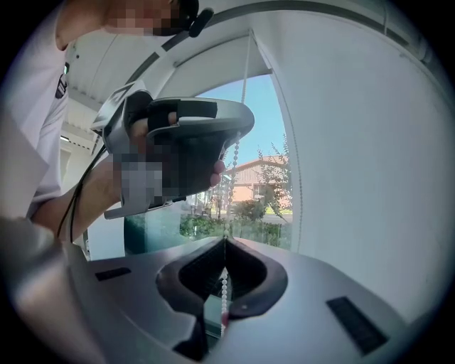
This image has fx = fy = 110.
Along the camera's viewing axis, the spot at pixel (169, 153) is 10.8 centimetres out.
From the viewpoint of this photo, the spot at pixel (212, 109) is 10.1 centimetres away.
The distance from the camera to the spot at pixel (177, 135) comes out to 10.1 centimetres.
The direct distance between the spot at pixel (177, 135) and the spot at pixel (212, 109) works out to 4.7 centimetres.
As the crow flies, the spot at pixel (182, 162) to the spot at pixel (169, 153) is 1.8 centimetres.
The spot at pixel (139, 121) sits 9.9 centimetres from the camera.
